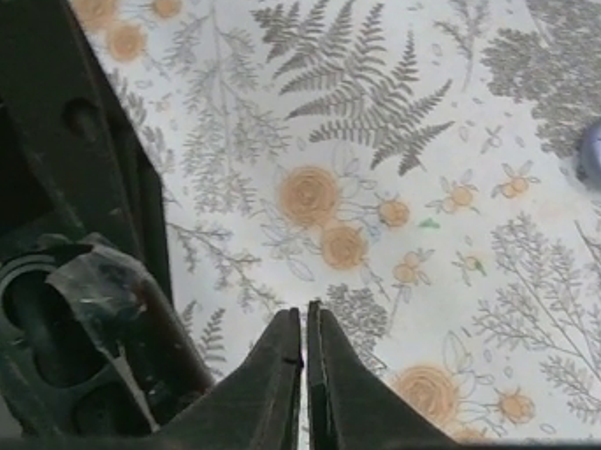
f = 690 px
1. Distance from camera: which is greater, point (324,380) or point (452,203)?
point (452,203)
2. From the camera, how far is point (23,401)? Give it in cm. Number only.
16.4
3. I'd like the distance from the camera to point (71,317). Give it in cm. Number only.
15.7
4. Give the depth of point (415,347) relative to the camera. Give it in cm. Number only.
42.7
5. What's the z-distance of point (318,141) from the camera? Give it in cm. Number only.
45.9
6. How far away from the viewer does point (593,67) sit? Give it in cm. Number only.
43.8
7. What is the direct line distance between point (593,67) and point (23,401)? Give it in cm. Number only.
39.9
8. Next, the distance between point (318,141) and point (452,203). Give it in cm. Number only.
9.6
